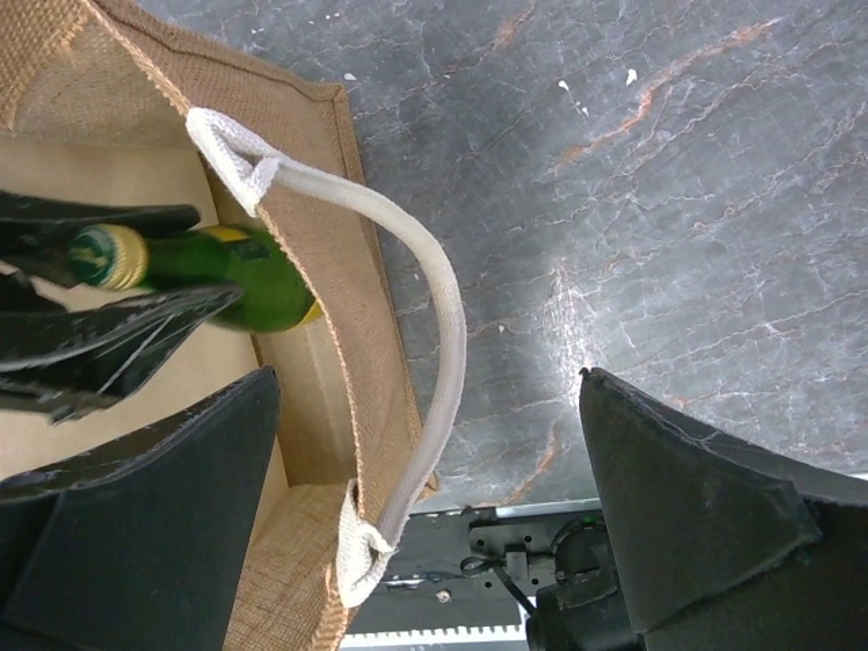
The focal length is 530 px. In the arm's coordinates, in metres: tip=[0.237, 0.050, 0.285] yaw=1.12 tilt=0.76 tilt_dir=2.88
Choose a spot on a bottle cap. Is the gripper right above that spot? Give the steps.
Bottle cap: pixel (106, 254)
Where the gripper would land: (488, 300)
Offset right in the picture ≈ -0.147 m
Offset up in the picture ≈ 0.037 m
Picture right, in the arm's axes = (cos(yaw), sin(yaw)) = (cos(1.12), sin(1.12)) = (0.436, 0.900)
Picture up, in the arm's axes = (-sin(yaw), cos(yaw)) = (-0.900, 0.436)
Move = offset right · picture right + offset up · picture up = -0.147 · (0.436, 0.900) + 0.037 · (-0.900, 0.436) = (-0.097, -0.116) m
New position = tip + move = (0.237, 0.050) + (-0.097, -0.116) = (0.140, -0.066) m
Distance to move = √((-0.097)² + (-0.116)²) = 0.151 m
Lined up (within 0.02 m)? 0.151 ≥ 0.02, so no
